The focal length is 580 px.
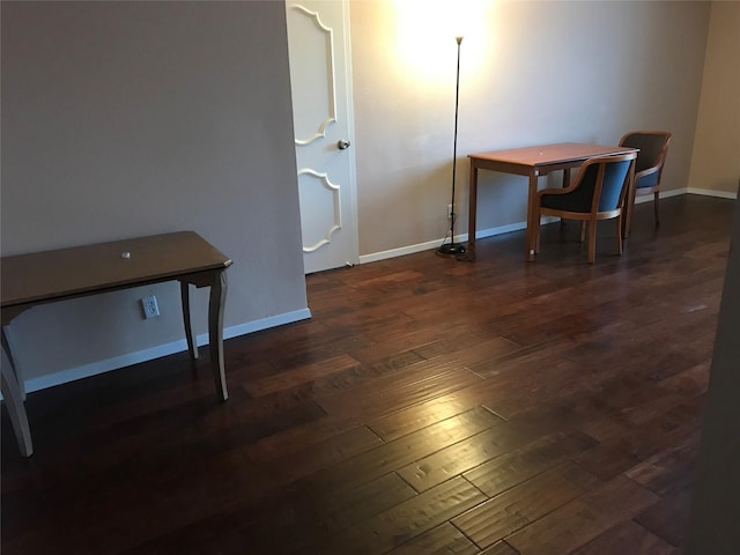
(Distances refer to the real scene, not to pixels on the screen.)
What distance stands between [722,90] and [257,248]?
562 centimetres

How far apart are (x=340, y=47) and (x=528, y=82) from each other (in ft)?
6.06

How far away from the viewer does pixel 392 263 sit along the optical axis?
441cm

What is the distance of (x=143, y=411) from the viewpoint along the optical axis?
2.47 meters

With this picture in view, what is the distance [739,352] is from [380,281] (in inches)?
124

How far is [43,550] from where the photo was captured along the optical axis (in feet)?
5.73

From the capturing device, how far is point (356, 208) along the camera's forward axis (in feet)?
14.0

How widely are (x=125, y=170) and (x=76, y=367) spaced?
948 millimetres

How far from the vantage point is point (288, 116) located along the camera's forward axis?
9.89ft

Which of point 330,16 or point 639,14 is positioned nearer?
point 330,16

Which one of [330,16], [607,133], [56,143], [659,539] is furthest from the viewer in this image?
[607,133]

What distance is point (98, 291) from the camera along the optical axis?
212 centimetres

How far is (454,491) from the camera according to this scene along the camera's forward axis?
1928 mm

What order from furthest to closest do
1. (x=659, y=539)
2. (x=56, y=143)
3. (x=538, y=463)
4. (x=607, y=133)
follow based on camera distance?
(x=607, y=133), (x=56, y=143), (x=538, y=463), (x=659, y=539)

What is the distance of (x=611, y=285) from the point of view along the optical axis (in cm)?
379

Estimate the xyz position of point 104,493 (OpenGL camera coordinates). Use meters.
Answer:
(-0.90, -0.73, -1.98)

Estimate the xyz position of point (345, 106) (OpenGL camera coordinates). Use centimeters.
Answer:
(-17, 117, -399)

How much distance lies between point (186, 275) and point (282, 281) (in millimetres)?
1003

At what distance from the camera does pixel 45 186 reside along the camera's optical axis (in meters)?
2.50

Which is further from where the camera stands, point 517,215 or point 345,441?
point 517,215

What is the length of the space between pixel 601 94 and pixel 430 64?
2091mm

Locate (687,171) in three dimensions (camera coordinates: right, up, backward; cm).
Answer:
(360, 120, -661)

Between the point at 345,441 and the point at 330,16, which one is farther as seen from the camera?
the point at 330,16
